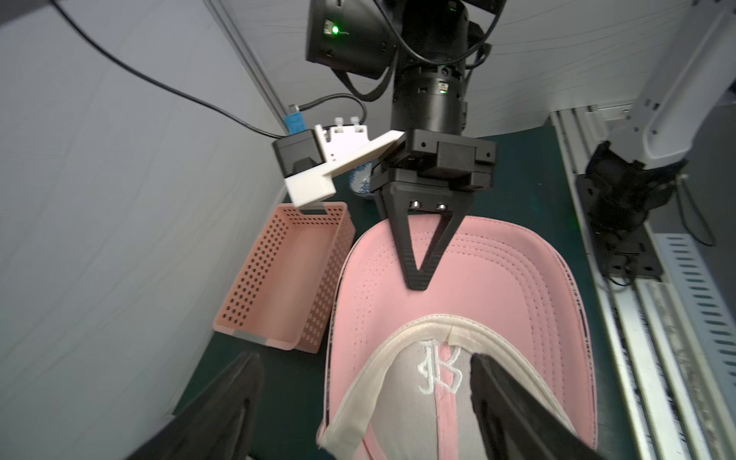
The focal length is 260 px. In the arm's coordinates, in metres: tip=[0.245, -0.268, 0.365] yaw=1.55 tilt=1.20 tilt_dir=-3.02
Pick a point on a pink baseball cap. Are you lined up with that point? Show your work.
Pink baseball cap: at (499, 304)
Where the gripper would land if it went straight down: (417, 406)
Offset right in the picture ≈ 0.068 m
Offset up in the picture ≈ 0.055 m
Picture right, in the arm's axes = (cos(yaw), sin(yaw)) = (cos(1.55), sin(1.55)) = (0.021, 1.000)
Picture up, in the arm's axes = (-sin(yaw), cos(yaw)) = (-1.000, 0.021)
Move = offset right × picture right + offset up × picture up = 0.068 × (0.021, 1.000) + 0.055 × (-1.000, 0.021) = (-0.054, 0.069) m
Goal = tip + move = (0.245, -0.268) + (-0.054, 0.069) = (0.191, -0.199) m
Distance to move = √((-0.054)² + 0.069²) = 0.088 m
Lined up (within 0.02 m)? 0.088 ≥ 0.02, so no
